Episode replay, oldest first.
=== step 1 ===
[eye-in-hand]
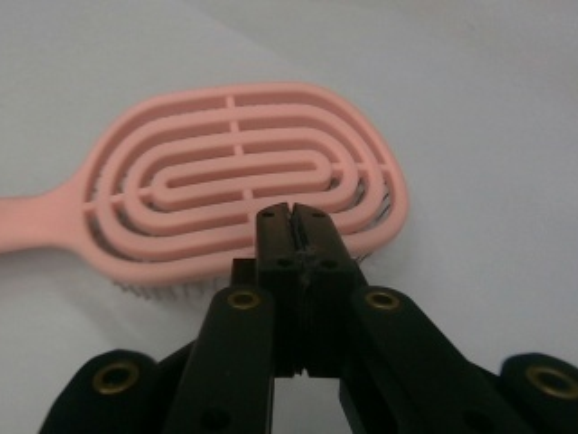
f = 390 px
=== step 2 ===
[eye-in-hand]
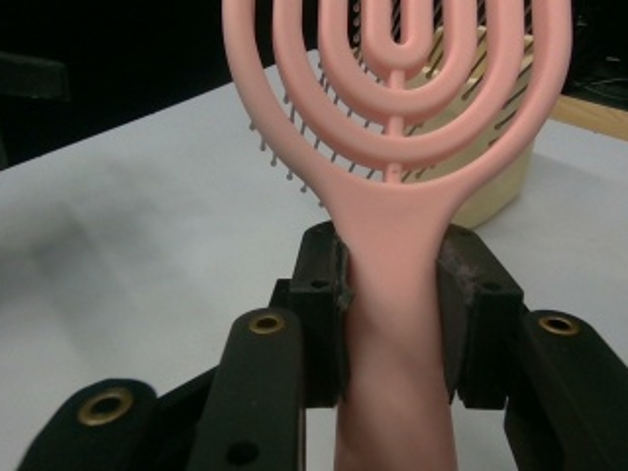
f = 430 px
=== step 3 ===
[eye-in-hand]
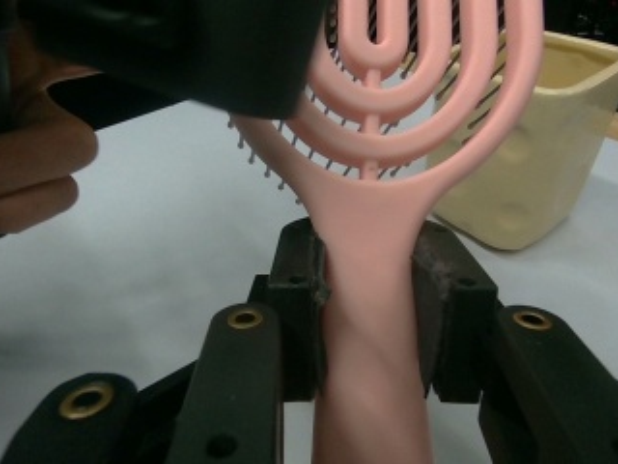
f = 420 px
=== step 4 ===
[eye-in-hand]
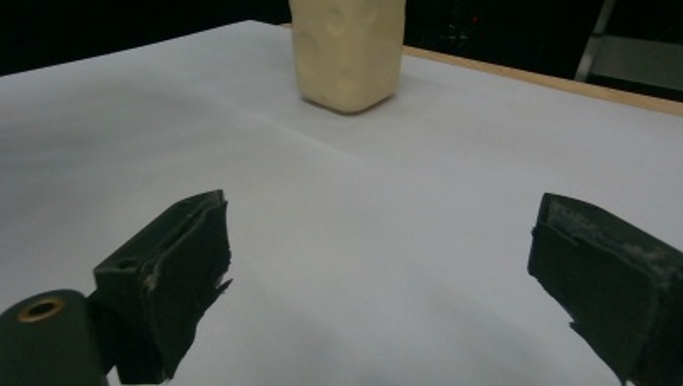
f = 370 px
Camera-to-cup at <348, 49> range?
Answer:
Somewhere near 297 mm.
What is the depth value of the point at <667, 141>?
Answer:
It's roughly 288 mm from the lens.
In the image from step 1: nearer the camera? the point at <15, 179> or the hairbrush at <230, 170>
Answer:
The hairbrush at <230, 170> is nearer.
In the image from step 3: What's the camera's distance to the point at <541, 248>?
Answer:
268 mm or so.
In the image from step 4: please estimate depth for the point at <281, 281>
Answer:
The point at <281, 281> sits about 189 mm away.
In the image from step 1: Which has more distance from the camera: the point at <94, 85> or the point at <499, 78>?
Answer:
The point at <499, 78> is the more distant one.
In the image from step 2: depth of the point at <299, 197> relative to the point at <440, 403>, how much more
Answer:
About 270 mm further away.
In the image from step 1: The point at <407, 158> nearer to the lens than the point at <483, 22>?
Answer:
yes
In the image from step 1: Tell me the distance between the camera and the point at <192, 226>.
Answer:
The camera is 120 mm from the point at <192, 226>.
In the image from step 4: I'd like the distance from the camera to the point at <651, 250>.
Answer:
Roughly 64 mm from the viewpoint.
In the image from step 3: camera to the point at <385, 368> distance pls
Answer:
The point at <385, 368> sits about 83 mm away.
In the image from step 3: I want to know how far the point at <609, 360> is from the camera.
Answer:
207 mm from the camera.
